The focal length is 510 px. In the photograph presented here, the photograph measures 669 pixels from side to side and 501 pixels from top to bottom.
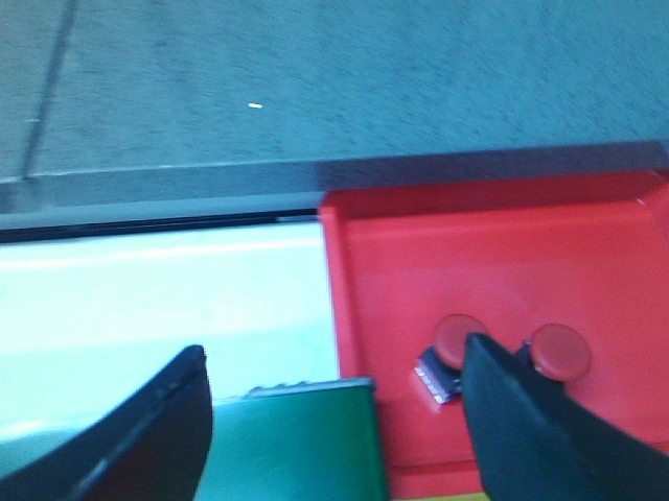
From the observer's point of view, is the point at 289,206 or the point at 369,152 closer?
the point at 369,152

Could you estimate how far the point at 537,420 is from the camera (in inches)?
3.09

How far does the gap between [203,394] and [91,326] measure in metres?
0.356

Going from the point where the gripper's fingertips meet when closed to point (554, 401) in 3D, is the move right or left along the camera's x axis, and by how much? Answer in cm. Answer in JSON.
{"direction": "right", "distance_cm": 3.3}

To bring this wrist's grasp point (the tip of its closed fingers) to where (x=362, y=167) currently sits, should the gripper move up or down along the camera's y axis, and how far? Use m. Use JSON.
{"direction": "up", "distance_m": 0.088}

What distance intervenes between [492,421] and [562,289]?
0.377 m

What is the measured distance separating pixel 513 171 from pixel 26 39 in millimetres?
441

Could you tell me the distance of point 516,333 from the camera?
0.415 m

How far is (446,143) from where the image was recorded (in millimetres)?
402

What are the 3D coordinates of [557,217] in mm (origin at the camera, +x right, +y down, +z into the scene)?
(208, -19, 476)

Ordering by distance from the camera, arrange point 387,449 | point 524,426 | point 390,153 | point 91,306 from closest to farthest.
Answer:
point 524,426, point 387,449, point 390,153, point 91,306

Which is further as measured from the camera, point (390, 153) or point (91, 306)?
point (91, 306)

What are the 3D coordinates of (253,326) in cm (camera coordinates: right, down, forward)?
(-6.3, 7.1, 41.8)

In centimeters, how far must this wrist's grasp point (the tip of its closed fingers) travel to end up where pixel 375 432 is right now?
21.2

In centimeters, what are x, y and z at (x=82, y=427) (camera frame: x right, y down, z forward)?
(-14.7, 11.2, 30.7)

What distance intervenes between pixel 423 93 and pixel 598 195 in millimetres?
189

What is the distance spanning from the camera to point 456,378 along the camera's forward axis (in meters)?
0.353

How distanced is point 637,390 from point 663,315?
0.073 m

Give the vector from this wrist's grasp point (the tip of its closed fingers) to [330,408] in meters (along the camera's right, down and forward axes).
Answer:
(-0.003, 0.072, 0.198)

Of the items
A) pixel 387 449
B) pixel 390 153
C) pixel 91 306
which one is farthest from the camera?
pixel 91 306

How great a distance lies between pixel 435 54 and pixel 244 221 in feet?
0.752

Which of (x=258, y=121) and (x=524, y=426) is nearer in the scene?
(x=524, y=426)

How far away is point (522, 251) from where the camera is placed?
457 millimetres

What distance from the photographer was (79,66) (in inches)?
17.55

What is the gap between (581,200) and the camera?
477 millimetres

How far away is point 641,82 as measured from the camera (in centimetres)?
44.4

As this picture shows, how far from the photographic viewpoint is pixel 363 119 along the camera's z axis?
0.416 meters
